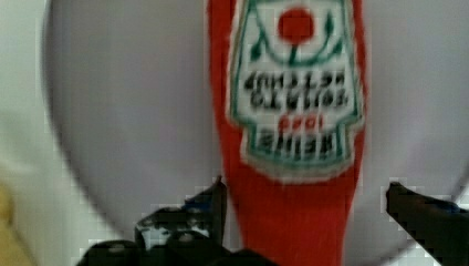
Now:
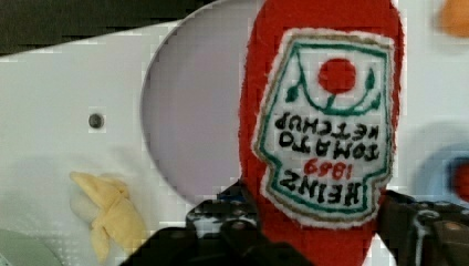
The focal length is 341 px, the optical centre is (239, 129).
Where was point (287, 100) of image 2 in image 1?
moved
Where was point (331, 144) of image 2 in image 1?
moved
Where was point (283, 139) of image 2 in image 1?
moved
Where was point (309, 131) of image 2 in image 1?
moved
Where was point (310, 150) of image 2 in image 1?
moved
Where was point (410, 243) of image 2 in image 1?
on the gripper
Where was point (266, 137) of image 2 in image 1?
moved
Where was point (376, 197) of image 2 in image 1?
moved
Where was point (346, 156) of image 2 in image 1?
moved
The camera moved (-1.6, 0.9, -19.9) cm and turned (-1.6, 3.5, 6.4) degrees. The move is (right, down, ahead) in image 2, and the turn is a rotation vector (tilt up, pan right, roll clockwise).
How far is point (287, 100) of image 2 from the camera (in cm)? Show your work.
Same point in image 1: it moved, so can't triangulate
Depth by eye ≈ 13.2 cm
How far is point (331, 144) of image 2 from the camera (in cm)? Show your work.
Same point in image 1: it moved, so can't triangulate
Depth by eye ≈ 13.3 cm
